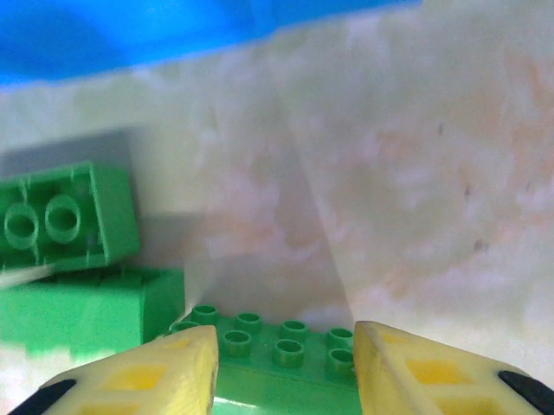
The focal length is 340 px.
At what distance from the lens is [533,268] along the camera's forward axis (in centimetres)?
11.0

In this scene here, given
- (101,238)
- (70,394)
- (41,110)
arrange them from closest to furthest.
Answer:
1. (70,394)
2. (101,238)
3. (41,110)

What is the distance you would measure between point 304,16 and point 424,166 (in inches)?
2.59

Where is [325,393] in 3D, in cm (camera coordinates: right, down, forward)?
(1.2, 4.8, 8.7)

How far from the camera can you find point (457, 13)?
0.109 meters

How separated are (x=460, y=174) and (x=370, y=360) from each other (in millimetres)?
70

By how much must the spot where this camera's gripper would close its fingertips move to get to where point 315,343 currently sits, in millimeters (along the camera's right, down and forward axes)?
(10, 7, 16)

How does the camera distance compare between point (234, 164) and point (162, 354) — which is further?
point (234, 164)

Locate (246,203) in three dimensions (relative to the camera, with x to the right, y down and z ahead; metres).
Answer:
(-0.012, -0.002, 0.123)

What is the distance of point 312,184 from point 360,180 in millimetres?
17

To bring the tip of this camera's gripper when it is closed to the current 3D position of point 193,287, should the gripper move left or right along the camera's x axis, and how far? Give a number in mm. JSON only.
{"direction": "left", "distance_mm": 34}

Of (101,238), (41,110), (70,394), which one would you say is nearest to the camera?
(70,394)

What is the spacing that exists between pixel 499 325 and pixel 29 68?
0.628 feet

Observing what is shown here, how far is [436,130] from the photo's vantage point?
112 millimetres

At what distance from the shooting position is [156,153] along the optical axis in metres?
0.126

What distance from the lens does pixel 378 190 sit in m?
0.116

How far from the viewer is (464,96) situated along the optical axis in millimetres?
110

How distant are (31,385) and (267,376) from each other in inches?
4.64

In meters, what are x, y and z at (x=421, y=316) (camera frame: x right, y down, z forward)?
(0.049, 0.038, 0.117)

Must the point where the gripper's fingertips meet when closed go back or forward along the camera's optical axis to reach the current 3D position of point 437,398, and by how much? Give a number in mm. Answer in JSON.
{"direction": "back", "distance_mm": 36}

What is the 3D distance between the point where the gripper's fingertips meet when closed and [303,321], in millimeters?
31

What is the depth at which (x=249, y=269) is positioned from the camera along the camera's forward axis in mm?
124

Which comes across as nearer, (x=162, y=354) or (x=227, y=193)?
(x=162, y=354)

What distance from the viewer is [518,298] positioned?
11.2 centimetres

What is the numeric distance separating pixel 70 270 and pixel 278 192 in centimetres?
7.5

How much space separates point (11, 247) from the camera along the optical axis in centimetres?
11.6

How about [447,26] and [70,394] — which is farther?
[447,26]
